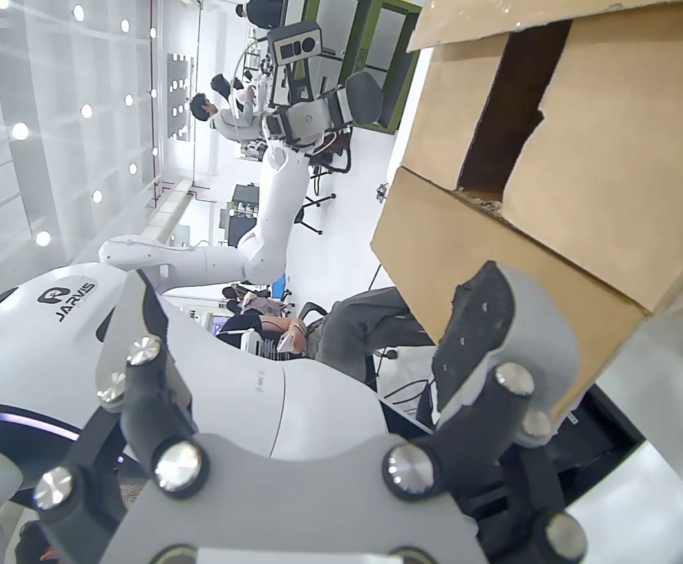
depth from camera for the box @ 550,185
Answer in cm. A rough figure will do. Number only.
19
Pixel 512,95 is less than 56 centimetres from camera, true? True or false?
True.
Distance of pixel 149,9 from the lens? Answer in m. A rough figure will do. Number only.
4.78
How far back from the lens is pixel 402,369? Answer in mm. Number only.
1731
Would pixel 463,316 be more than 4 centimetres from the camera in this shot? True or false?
True.
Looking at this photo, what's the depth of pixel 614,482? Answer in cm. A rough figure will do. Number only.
51
